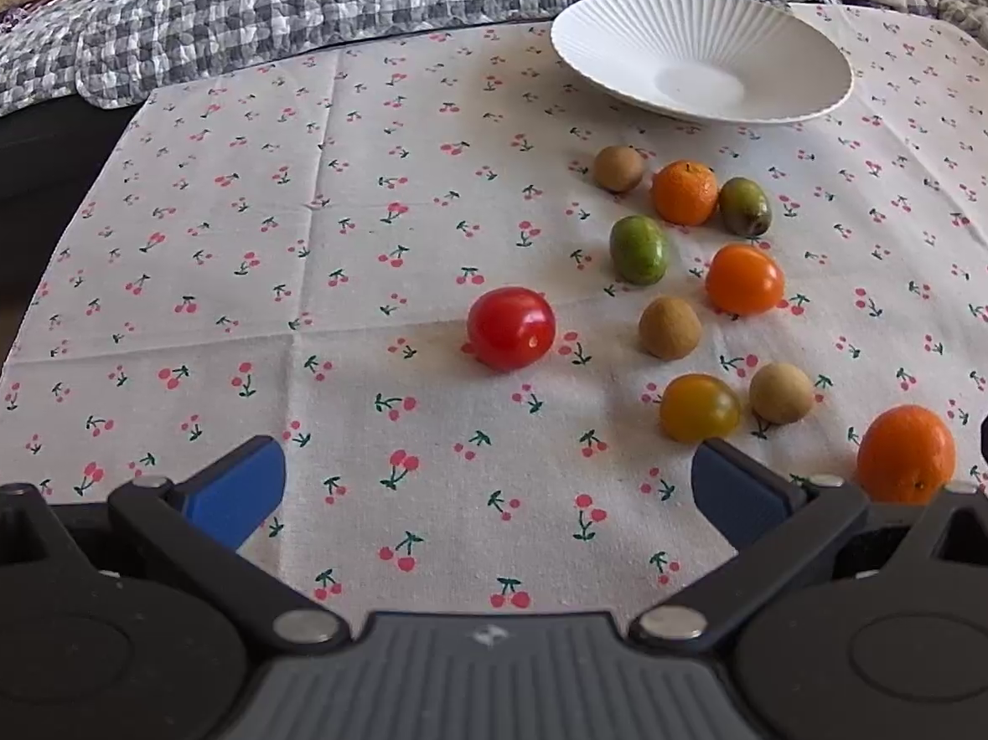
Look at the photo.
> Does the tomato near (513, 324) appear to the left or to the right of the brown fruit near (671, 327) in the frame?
left
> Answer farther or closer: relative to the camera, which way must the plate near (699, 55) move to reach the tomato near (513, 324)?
closer
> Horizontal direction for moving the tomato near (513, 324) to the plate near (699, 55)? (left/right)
right
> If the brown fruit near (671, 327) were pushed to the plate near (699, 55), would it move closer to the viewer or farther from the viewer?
farther
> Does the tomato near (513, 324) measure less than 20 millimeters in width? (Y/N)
N
